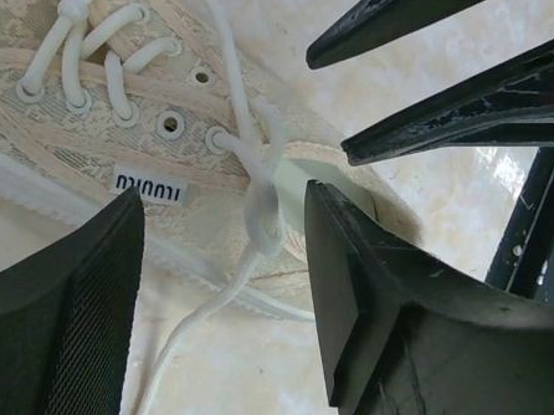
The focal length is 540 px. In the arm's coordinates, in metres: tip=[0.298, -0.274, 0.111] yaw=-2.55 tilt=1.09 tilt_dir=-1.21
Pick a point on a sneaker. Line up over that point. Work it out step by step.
Sneaker: at (15, 40)
Spot straight below the gripper: (194, 201)
Gap right in the picture ≈ -0.057 m
Gap up in the picture ≈ 0.055 m
Picture right, in the arm's axes = (cos(yaw), sin(yaw)) = (cos(-2.55), sin(-2.55)) = (-0.830, -0.558)
Picture up, in the arm's axes = (-sin(yaw), cos(yaw)) = (0.558, -0.830)
Move = gap right × picture right + gap up × picture up = -0.057 × (-0.830, -0.558) + 0.055 × (0.558, -0.830) = (0.078, -0.014) m
New position = tip + move = (0.298, -0.274) + (0.078, -0.014) = (0.376, -0.288) m
Distance to move = √(0.078² + (-0.014)²) = 0.079 m
Already lined up (within 0.02 m)? 0.079 ≥ 0.02, so no
